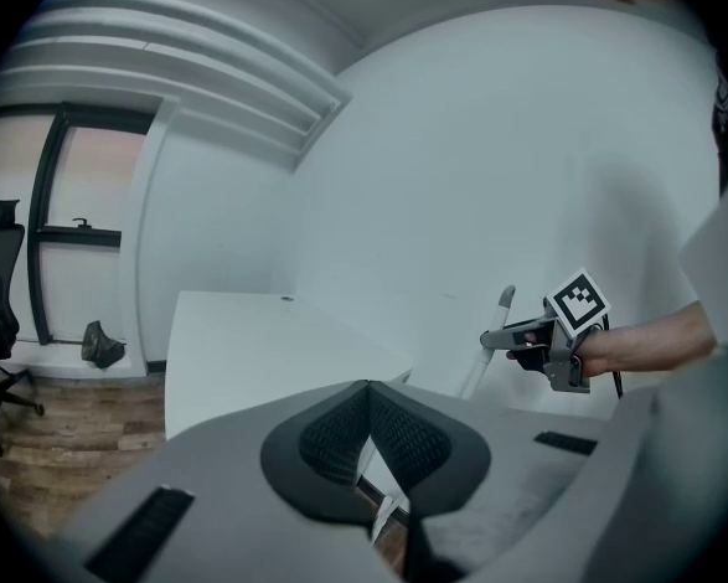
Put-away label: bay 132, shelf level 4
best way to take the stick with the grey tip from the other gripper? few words grip the shaft, wait for release
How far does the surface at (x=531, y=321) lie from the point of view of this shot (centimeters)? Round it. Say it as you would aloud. Twenty-four centimetres
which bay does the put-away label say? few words bay 132
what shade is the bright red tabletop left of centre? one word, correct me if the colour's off White
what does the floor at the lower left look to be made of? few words wood or wood-look planks
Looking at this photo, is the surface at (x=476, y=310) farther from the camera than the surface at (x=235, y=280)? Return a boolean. False
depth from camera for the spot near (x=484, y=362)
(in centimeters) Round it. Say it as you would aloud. Twenty-seven centimetres
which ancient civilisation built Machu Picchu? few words the Inca
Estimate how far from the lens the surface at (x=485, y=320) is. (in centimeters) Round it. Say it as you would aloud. Forty-three centimetres
